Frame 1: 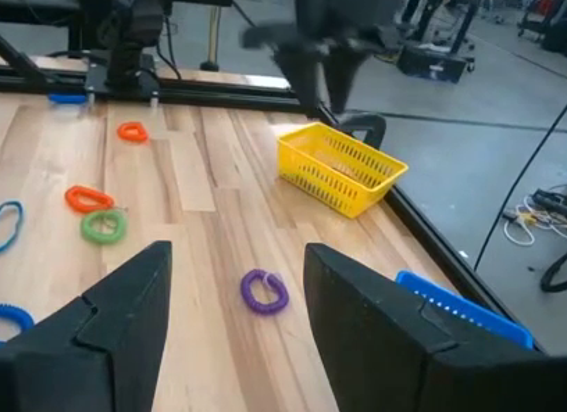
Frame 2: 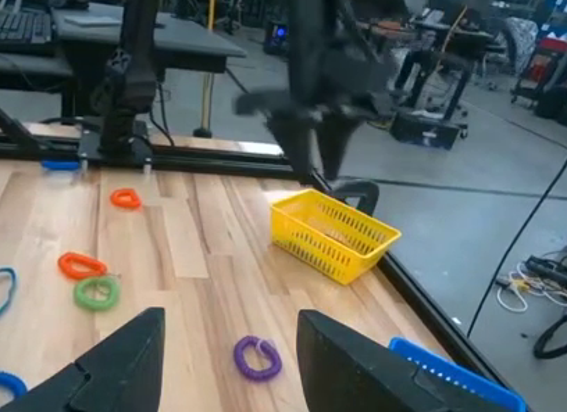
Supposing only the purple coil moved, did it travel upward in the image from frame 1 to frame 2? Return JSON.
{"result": "no"}
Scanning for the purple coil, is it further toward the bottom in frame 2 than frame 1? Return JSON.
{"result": "yes"}
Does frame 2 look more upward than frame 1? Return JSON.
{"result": "yes"}
